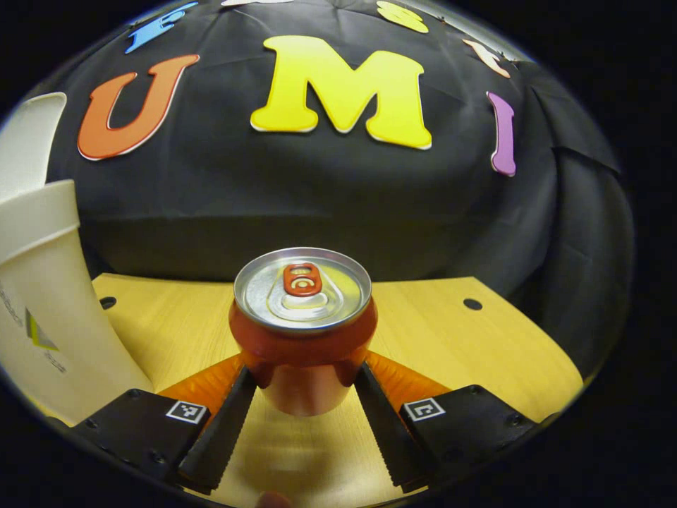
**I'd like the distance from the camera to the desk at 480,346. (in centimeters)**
Approximately 32.1 centimeters.

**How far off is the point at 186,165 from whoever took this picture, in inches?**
About 12.1 inches.

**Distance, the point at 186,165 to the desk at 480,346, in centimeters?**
Close to 64.7 centimeters.

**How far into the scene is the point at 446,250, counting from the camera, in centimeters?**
Somewhere near 51.2 centimeters.

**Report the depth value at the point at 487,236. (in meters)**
Around 0.531 meters.

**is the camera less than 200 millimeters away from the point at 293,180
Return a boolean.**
False

